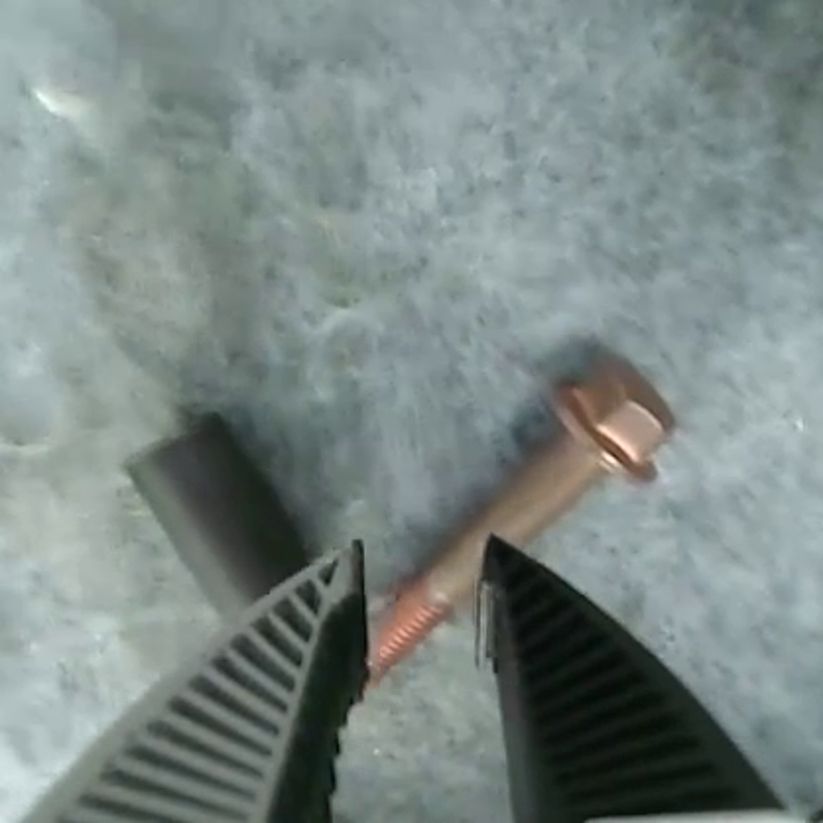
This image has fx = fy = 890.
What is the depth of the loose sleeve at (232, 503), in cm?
15.5
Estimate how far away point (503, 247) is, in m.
0.149
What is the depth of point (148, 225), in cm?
15.9
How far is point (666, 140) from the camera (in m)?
0.141
